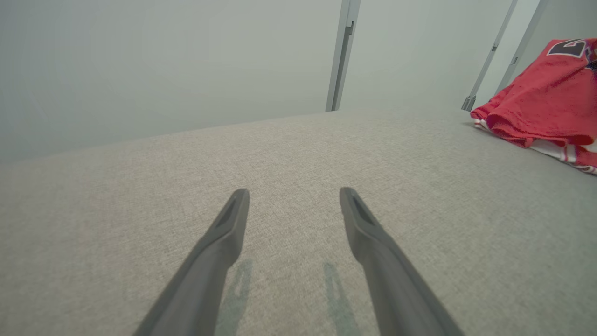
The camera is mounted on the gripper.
Does pixel 374,52 lie farther from the camera than pixel 98,191?
Yes.

Does pixel 311,194 lie farther from the camera than pixel 470,71?
No.

Does pixel 268,318 lie farther from the camera than pixel 403,179?
No.

From the camera, how far is pixel 213,263 in mm? No need to be exact. Leave out the unit.
65

